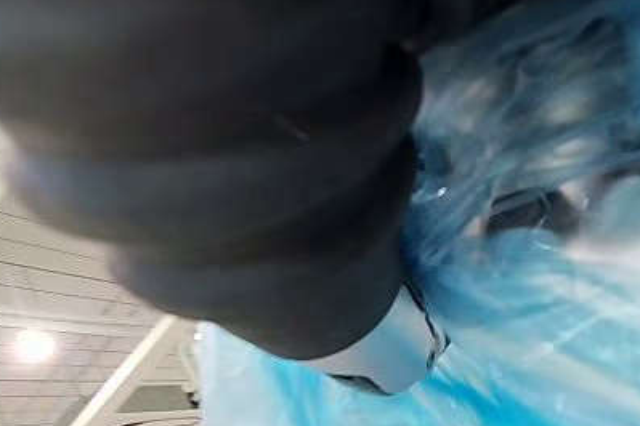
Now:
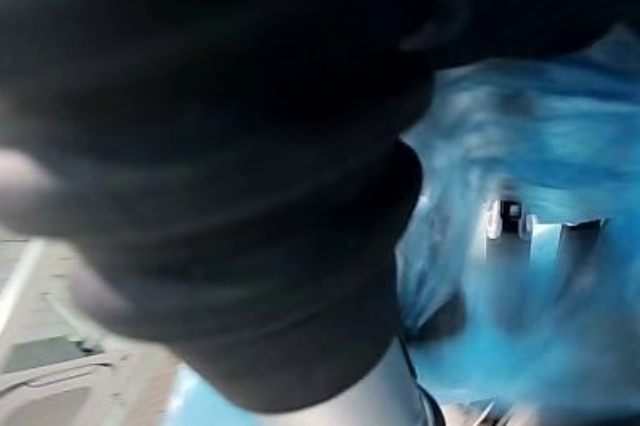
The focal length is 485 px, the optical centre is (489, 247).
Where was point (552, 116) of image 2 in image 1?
moved
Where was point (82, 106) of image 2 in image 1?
on the gripper
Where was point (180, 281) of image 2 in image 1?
on the gripper
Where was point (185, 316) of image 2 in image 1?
on the gripper
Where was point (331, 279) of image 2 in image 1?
on the gripper
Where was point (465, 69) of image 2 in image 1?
on the gripper
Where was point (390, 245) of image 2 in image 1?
on the gripper
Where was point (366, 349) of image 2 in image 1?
on the gripper
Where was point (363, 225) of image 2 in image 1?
on the gripper
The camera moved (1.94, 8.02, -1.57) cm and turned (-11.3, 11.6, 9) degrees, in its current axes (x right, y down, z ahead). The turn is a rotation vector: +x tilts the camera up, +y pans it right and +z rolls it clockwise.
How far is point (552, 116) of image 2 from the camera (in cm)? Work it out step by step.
Same point in image 1: it moved, so can't triangulate
Estimated depth ≈ 8.6 cm
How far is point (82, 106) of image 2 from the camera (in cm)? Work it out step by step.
Same point in image 1: it moves with the camera, so can't triangulate
Estimated depth ≈ 4.0 cm
